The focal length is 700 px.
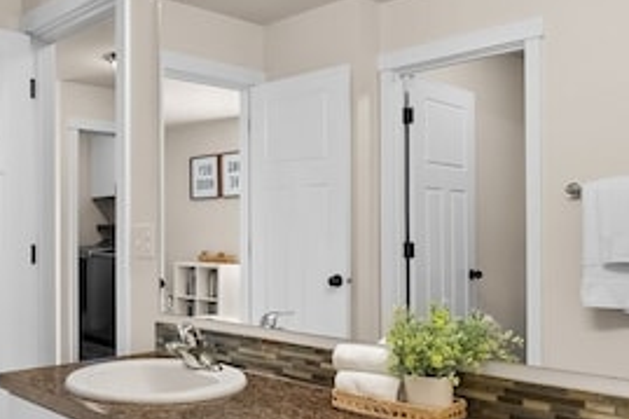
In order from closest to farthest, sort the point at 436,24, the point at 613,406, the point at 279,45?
the point at 613,406 < the point at 436,24 < the point at 279,45

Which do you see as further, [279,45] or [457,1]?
[279,45]

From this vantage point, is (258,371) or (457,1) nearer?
(457,1)

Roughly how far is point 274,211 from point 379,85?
1.49ft

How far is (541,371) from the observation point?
4.91 ft

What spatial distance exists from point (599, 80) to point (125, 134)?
149 cm

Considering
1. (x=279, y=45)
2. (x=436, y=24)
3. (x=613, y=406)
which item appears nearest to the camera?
(x=613, y=406)

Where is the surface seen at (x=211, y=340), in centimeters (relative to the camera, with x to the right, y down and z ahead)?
(-33, 41, 215)

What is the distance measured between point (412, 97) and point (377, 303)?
491 millimetres

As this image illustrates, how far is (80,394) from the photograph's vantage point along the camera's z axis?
1.61 metres

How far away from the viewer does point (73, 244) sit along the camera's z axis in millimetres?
3448

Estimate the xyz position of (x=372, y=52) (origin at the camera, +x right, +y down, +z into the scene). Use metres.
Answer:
(0.12, -0.37, 1.74)

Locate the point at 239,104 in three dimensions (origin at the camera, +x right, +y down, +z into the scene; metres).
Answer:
(-0.23, -0.30, 2.05)

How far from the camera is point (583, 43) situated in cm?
145

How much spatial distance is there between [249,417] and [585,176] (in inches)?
32.3

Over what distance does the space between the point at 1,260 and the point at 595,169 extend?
2.34 m

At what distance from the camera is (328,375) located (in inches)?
72.3

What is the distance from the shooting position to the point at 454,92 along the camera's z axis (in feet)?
5.34

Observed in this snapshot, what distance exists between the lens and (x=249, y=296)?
2.05 meters

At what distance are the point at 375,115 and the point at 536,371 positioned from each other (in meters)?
0.67

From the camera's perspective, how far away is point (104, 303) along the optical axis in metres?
3.04

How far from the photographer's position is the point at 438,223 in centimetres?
166
